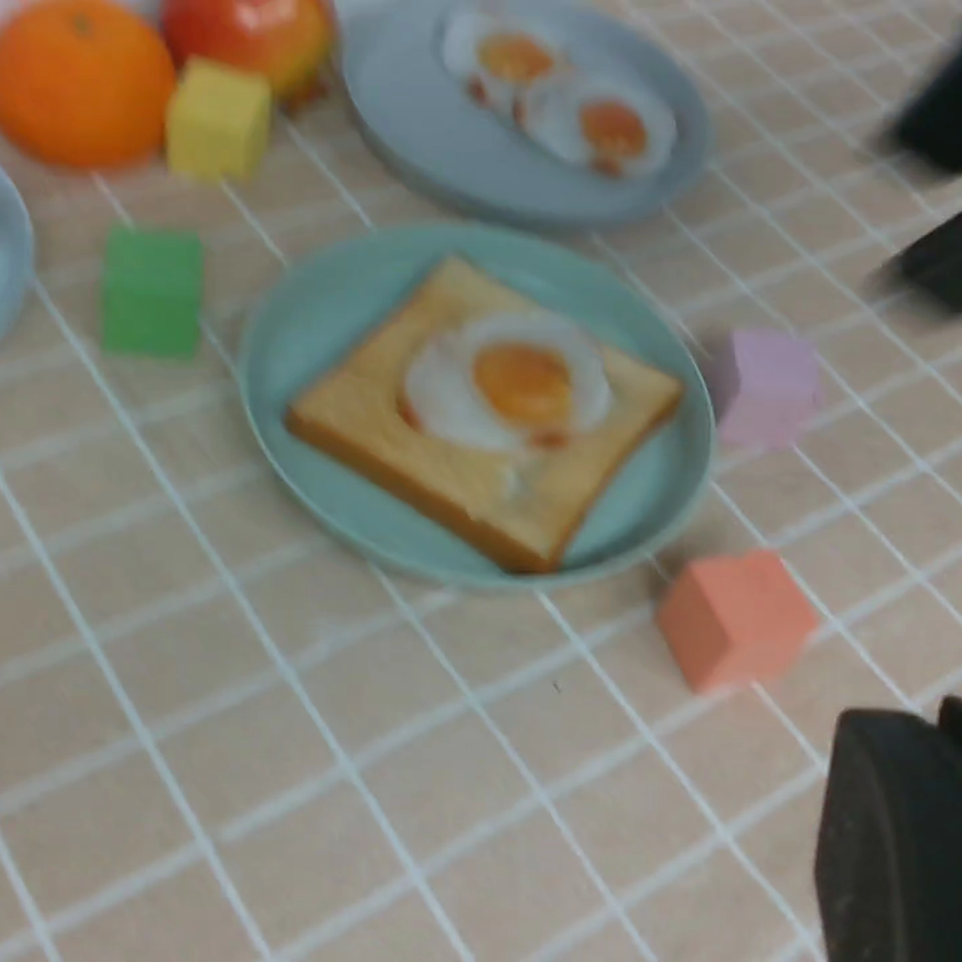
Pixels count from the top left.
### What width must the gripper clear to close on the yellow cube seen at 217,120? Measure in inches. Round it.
roughly 2 inches

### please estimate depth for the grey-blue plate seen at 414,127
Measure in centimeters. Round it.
That's 59 centimeters.

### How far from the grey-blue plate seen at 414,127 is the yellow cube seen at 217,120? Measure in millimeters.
About 113 millimeters, straight-line.

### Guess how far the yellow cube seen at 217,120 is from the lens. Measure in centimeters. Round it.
About 51 centimeters.

